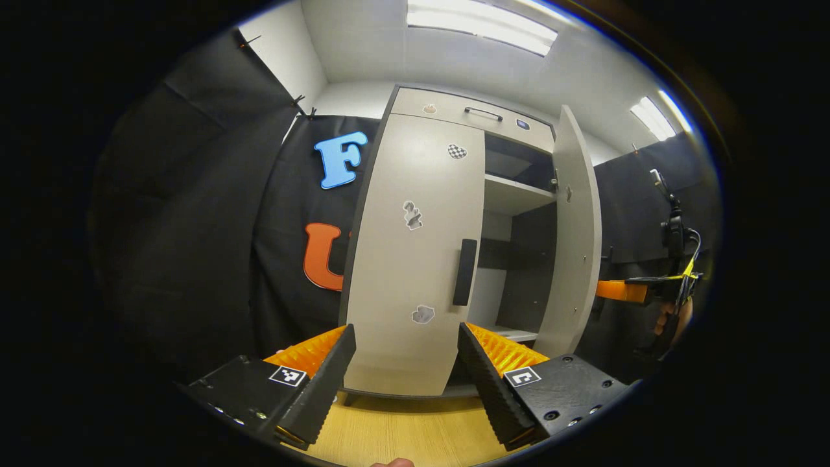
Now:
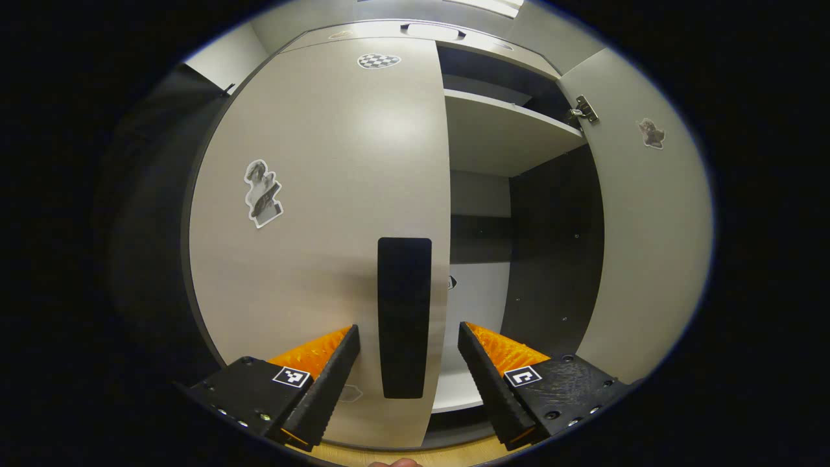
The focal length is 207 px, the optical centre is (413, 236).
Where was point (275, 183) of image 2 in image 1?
[420, 214]
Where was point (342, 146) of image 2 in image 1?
[448, 205]
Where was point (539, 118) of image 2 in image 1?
[529, 190]
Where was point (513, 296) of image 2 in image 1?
[507, 293]
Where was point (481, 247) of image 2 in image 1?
[492, 259]
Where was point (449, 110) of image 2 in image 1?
[485, 187]
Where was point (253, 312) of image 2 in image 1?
[399, 265]
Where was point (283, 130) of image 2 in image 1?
[421, 190]
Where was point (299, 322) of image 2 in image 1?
[422, 269]
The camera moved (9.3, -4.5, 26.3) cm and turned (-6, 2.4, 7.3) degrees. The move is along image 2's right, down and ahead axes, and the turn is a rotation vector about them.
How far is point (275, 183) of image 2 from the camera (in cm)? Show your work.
In image 1: (420, 214)
Lens distortion: too large to triangulate
Estimated depth ≈ 12.7 cm
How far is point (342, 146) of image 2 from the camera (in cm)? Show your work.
In image 1: (448, 205)
Lens distortion: too large to triangulate
Estimated depth ≈ 13.5 cm
